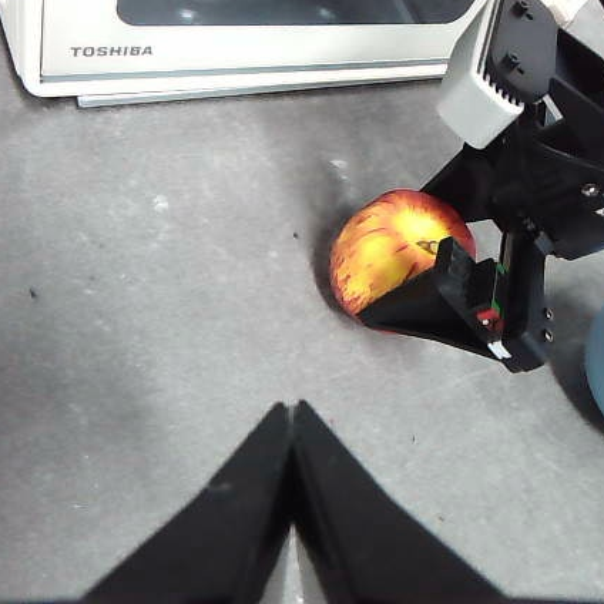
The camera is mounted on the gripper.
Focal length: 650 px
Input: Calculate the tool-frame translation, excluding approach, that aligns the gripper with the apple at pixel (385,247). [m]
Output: 0.045 metres to the right, 0.035 metres down.
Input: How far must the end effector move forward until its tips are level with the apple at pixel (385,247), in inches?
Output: 8.0 inches.
